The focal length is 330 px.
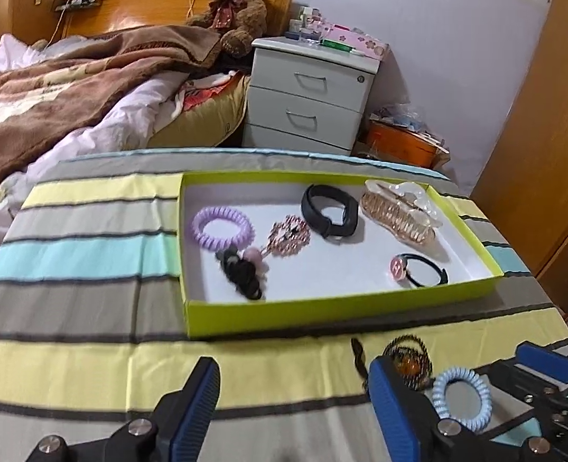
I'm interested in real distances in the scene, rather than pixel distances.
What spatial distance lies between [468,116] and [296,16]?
86.4 centimetres

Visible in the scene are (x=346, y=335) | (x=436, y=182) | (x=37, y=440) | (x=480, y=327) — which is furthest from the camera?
(x=436, y=182)

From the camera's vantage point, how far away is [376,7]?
111.6 cm

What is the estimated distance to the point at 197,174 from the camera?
283 mm

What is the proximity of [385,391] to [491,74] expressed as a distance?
1.530 metres

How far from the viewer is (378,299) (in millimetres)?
211

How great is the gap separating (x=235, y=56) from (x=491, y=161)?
3.764 ft

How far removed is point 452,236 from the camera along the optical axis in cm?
32.1

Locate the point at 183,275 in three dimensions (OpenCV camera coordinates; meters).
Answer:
(-0.060, 0.026, 0.186)

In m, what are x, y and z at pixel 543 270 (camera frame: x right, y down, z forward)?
(0.692, 0.077, 0.661)

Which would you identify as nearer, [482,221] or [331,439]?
[331,439]

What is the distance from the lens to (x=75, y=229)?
0.811 feet

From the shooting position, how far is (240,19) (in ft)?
3.195

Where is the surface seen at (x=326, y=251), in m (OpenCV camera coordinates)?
(0.036, 0.017, 0.275)

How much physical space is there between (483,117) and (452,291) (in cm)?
136.7

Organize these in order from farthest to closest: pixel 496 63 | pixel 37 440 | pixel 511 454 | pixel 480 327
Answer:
pixel 496 63 → pixel 480 327 → pixel 37 440 → pixel 511 454

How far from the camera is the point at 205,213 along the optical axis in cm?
27.9

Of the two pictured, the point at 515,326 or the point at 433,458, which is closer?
the point at 433,458

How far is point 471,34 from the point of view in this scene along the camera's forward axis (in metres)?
1.037

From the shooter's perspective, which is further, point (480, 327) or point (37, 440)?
point (480, 327)

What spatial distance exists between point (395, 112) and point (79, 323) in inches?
53.86

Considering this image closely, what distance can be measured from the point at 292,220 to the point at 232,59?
3.261ft

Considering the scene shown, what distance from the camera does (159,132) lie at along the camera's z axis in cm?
74.0
